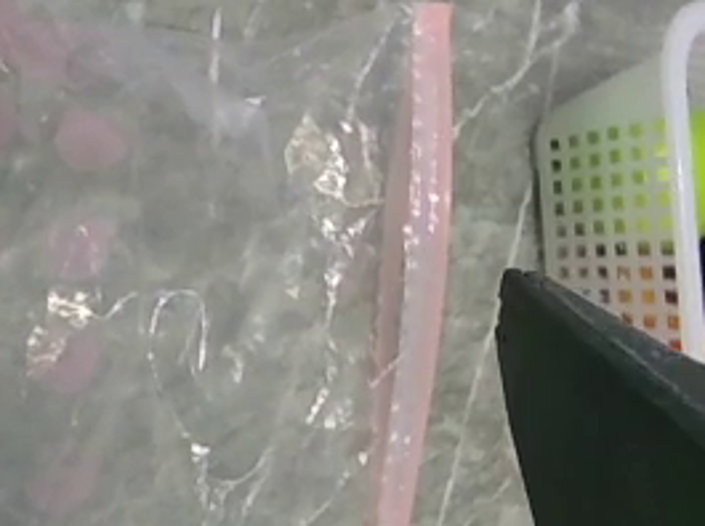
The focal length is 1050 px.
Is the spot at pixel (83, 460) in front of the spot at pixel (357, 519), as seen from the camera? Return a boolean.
True

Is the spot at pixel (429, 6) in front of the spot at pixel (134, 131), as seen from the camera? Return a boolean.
False

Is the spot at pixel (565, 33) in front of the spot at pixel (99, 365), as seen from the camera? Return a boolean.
False

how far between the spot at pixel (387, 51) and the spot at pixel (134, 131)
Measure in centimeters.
The 3D distance between the spot at pixel (387, 51) and the spot at pixel (134, 131) comes to 14.1cm.

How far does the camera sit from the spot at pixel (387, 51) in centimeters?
Measured from the camera, the spot at pixel (387, 51) is 47.7cm away.

